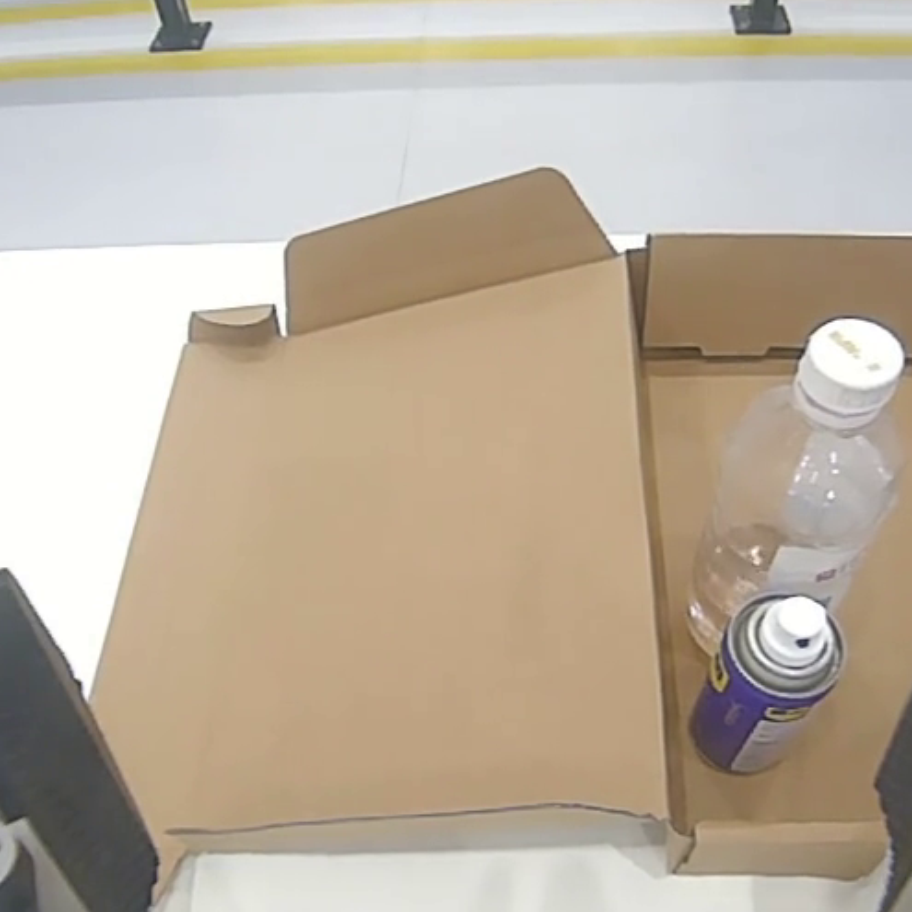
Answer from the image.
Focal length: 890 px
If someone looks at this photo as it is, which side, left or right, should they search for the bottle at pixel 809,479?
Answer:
right
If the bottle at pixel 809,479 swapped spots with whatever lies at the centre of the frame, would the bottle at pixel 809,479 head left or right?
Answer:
left
